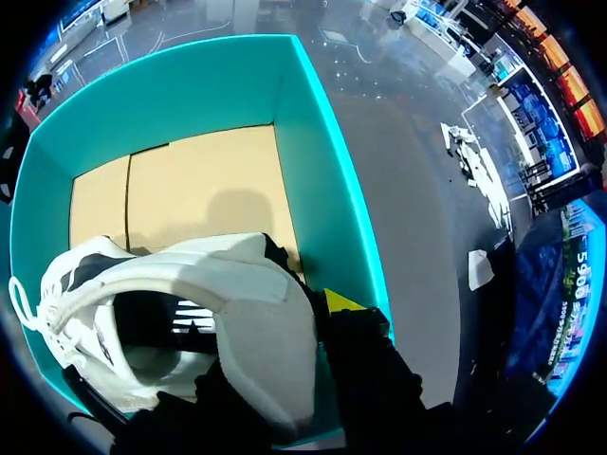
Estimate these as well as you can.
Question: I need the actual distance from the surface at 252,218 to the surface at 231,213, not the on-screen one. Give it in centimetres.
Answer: 2.4 cm.

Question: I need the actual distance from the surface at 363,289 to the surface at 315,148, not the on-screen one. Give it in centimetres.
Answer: 9.3 cm.

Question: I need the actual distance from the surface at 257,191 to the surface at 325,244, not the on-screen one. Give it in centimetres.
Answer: 12.1 cm.

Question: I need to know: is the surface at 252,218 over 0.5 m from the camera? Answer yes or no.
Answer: No.

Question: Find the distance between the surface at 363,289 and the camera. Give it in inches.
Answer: 3.9 in.

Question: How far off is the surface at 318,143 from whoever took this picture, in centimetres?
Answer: 12.3 cm.

